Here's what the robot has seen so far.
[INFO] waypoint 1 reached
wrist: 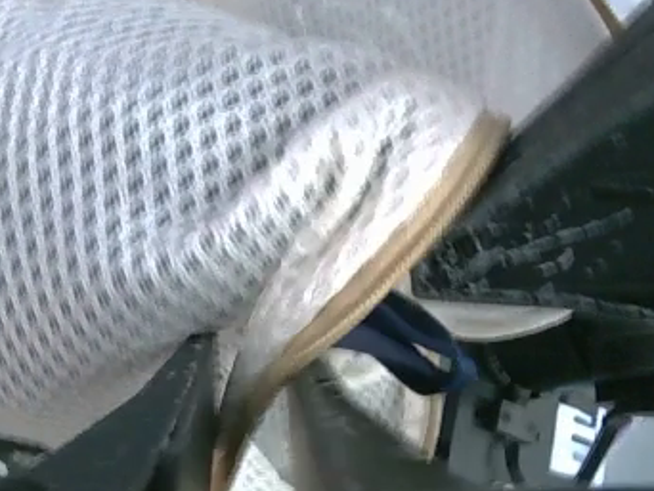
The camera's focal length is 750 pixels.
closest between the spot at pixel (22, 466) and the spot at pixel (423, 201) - the spot at pixel (423, 201)
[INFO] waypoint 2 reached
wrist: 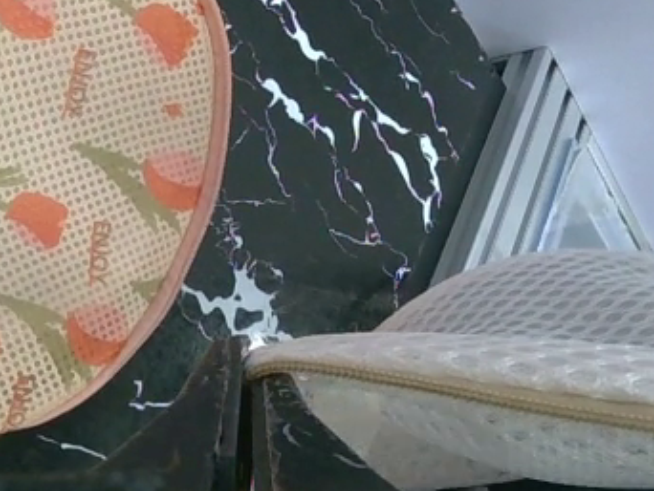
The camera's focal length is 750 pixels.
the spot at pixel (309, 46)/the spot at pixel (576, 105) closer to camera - the spot at pixel (309, 46)
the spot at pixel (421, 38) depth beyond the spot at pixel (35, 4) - 8.2 in
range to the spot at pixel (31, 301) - 9.2 in
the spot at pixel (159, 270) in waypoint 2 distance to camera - 10.5 in
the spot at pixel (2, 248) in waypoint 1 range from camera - 5.6 in
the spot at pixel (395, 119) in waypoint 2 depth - 16.4 in
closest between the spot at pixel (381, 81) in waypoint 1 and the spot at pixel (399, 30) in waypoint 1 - the spot at pixel (381, 81) in waypoint 1
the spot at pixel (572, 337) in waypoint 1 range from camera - 13.9 in
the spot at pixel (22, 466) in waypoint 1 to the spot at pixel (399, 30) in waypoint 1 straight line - 8.6 in
